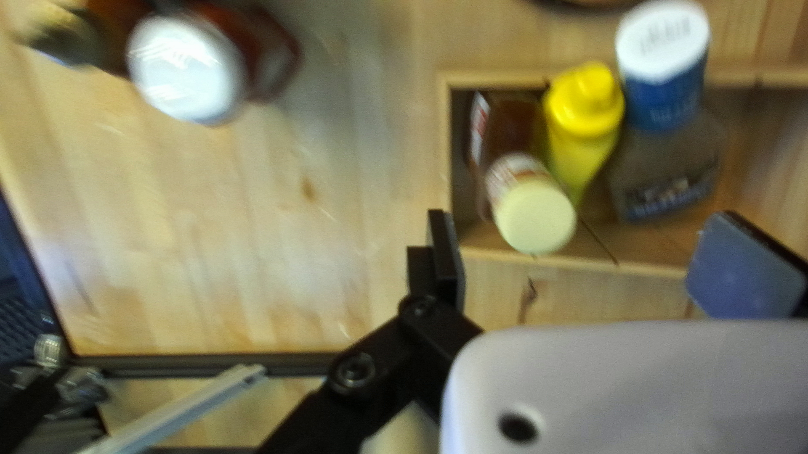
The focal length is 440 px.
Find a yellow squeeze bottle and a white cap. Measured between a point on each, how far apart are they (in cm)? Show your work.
Yellow squeeze bottle: pixel (585, 104), depth ~ 23.9 cm
White cap: pixel (186, 60), depth ~ 23.8 cm
Gap in the image plane ~ 21.6 cm
Depth gap = 23.9 - 23.8 = 0.1 cm
Total distance = sqrt(gap in the image plane**2 + depth gap**2) = sqrt(21.6**2 + 0.1**2) = 21.6 cm
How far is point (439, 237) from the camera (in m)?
0.15
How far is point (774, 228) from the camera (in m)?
0.33
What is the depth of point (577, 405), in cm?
7.3
